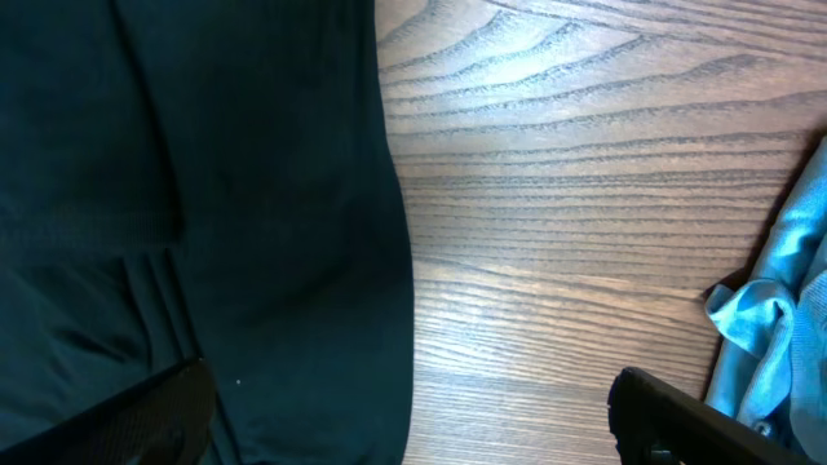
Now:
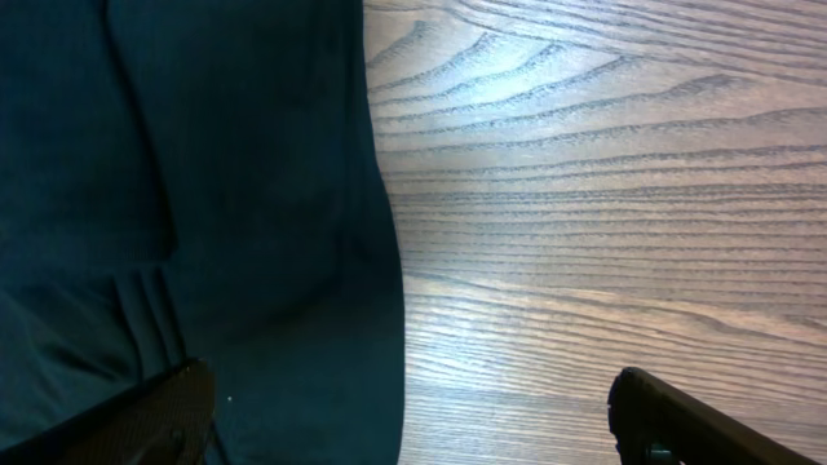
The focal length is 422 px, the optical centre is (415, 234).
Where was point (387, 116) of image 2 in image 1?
[398, 98]
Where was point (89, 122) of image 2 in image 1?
[97, 101]
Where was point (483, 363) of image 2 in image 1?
[493, 350]
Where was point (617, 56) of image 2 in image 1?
[636, 35]
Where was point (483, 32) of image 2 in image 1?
[498, 10]
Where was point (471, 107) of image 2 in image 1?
[484, 88]
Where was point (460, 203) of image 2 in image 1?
[472, 187]
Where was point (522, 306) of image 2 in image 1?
[533, 293]
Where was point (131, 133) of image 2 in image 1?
[139, 113]
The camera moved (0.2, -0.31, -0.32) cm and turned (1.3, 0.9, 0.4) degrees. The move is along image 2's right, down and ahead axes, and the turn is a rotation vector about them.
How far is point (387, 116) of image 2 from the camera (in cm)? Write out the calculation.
In image 1: (398, 98)
Lens distortion: small
Without the rotation = (398, 98) rotated by (-1.3, -0.9, -0.4) degrees = (391, 109)
Disparity in y = 109 - 116 = -7 px, too small to triangulate
Estimated depth: about 19.8 cm
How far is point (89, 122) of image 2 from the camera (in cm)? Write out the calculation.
In image 1: (97, 101)
Lens distortion: small
Without the rotation = (97, 101) rotated by (-1.3, -0.9, -0.4) degrees = (88, 112)
Disparity in y = 112 - 122 = -10 px
Pixels from centre = 112 - 234 = -122 px
Depth = (focal length * move down - pixels from centre * move ahead) / disparity = (422 * (-0.31) - (-122) * (-0.32)) / (-10) = (-130.82 - 39.04) / (-10) = -169.86 / (-10) = 17.0 cm
